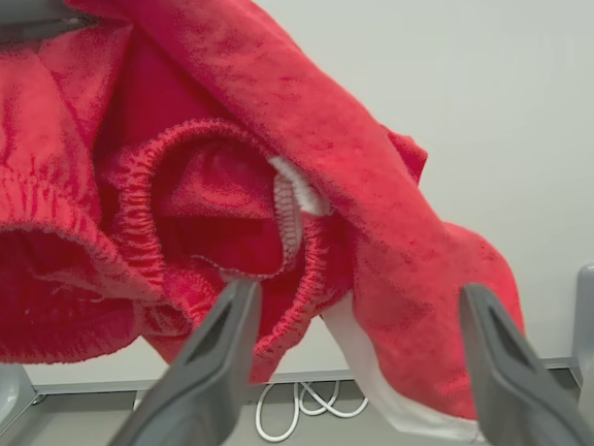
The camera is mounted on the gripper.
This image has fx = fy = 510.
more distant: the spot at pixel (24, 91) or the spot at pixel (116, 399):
The spot at pixel (116, 399)
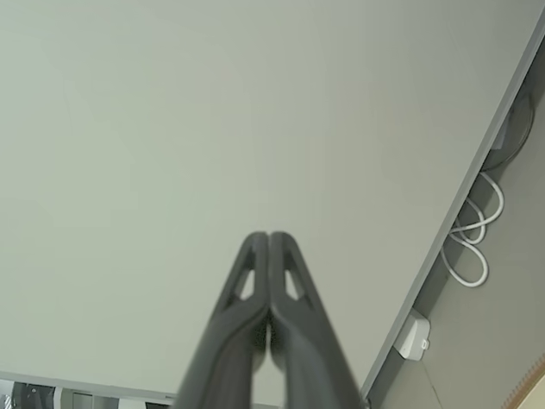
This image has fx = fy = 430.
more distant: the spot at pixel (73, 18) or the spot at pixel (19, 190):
The spot at pixel (19, 190)
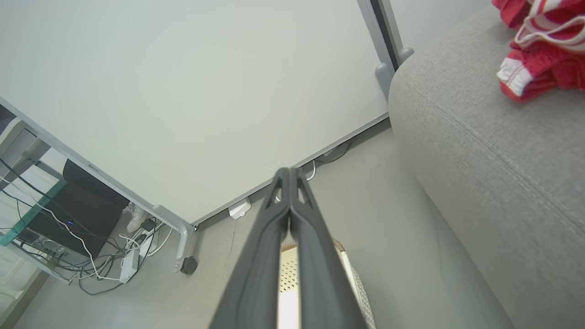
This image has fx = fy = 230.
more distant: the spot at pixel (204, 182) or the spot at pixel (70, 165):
The spot at pixel (70, 165)
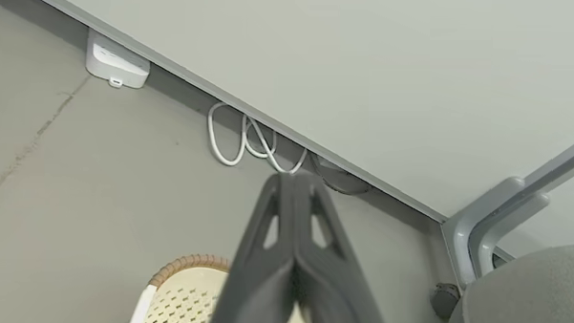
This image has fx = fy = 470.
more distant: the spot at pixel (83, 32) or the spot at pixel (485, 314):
The spot at pixel (83, 32)
